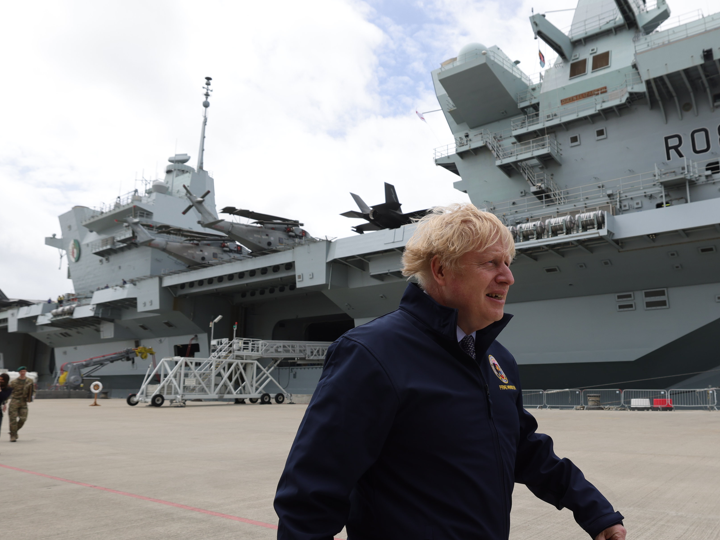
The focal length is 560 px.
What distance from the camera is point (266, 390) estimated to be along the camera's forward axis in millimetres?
26248

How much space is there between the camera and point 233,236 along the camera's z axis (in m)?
26.8

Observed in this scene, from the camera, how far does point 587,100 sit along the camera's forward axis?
19345 mm

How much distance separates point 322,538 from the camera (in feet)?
3.84

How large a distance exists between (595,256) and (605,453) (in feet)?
34.7

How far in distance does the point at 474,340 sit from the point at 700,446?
311 inches

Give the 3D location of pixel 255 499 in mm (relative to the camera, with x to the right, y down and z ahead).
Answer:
(-899, 2067, 5196)

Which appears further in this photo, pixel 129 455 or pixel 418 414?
pixel 129 455

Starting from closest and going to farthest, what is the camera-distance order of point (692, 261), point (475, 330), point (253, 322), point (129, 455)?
point (475, 330) → point (129, 455) → point (692, 261) → point (253, 322)

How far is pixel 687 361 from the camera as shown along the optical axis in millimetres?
16221

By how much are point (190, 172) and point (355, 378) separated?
42346 millimetres

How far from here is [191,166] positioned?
4330 cm

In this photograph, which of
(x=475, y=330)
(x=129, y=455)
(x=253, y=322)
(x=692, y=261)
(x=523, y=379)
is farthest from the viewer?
(x=253, y=322)

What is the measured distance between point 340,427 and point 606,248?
1683cm

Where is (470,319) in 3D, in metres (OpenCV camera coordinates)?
(0.31, 0.14, 1.49)

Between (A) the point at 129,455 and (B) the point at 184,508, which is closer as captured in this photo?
(B) the point at 184,508

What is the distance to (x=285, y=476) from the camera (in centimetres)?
116

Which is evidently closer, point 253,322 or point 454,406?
point 454,406

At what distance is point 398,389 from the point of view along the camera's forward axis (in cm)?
127

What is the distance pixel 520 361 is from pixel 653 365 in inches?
171

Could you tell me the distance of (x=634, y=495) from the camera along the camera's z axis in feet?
15.5

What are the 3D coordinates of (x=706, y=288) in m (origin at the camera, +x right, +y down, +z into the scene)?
(10.18, 0.54, 15.13)

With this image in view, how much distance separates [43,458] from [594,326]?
15.1 m
